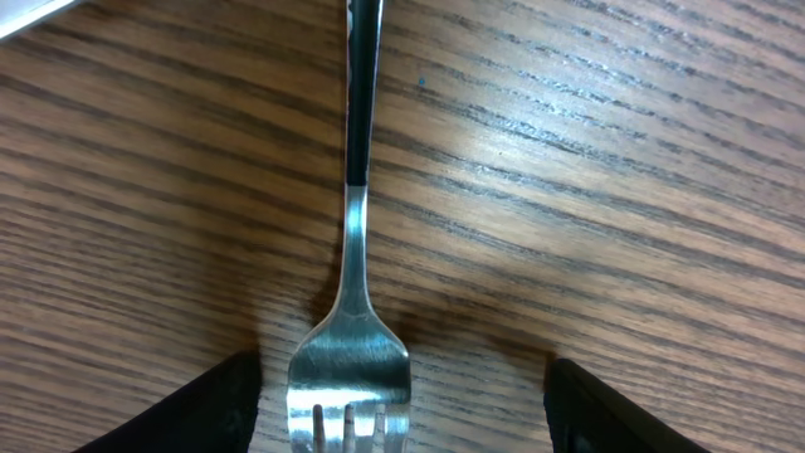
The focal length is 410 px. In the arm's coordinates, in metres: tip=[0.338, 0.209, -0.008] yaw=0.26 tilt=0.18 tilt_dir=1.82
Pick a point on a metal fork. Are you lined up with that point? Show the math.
Metal fork: pixel (350, 313)
Where the gripper would land: (400, 372)
Gap right in the image ≈ -0.010 m
Gap up in the image ≈ 0.016 m
Image right, in the arm's axes = (cos(yaw), sin(yaw)) = (cos(0.26), sin(0.26)) = (0.966, 0.257)
Image up, in the arm's axes = (-sin(yaw), cos(yaw)) = (-0.257, 0.966)
Move = gap right × image right + gap up × image up = -0.010 × (0.966, 0.257) + 0.016 × (-0.257, 0.966) = (-0.014, 0.013) m
Goal = tip + move = (0.338, 0.209) + (-0.014, 0.013) = (0.324, 0.222) m
Length of the move = √((-0.014)² + 0.013²) = 0.019 m
Lined up (within 0.02 m)? 0.019 < 0.02, so yes
